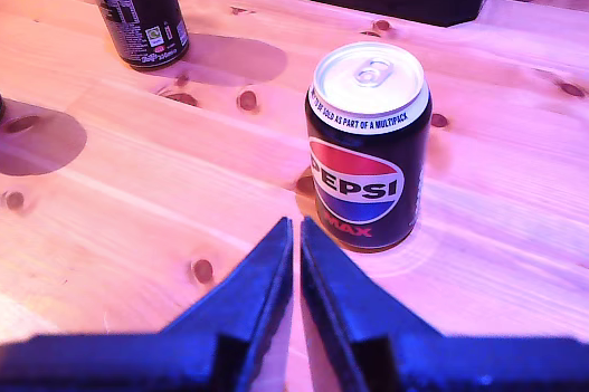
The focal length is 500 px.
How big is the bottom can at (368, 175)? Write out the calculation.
Physical size ≈ 12.1 cm
Edge pixels: (368, 42), (368, 248)
Apparent size = 248 - 42 = 206 px
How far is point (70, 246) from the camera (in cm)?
33.6
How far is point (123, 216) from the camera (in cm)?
34.9
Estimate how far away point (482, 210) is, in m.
0.32
